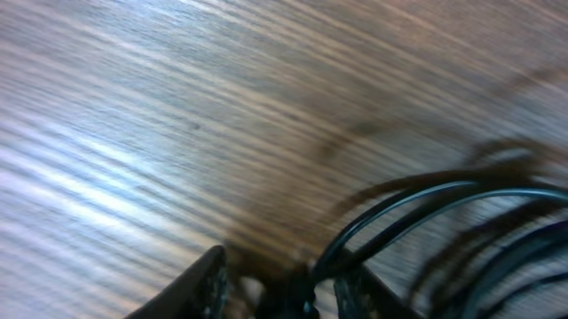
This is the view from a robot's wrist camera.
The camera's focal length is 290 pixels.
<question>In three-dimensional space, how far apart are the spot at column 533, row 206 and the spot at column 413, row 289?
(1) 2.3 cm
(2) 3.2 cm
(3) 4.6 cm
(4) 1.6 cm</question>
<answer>(3)</answer>
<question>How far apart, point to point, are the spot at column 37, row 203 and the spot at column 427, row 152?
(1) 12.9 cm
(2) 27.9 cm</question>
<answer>(1)</answer>
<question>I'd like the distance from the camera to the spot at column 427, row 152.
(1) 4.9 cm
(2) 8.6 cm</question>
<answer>(2)</answer>
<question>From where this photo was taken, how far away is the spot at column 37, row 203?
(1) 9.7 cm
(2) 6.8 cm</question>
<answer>(1)</answer>
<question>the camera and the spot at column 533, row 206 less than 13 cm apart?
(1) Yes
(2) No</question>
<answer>(1)</answer>
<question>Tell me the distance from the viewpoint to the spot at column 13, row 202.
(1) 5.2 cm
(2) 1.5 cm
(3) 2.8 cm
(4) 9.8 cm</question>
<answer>(4)</answer>
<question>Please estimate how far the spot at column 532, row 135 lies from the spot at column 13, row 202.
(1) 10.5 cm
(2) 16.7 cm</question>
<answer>(2)</answer>
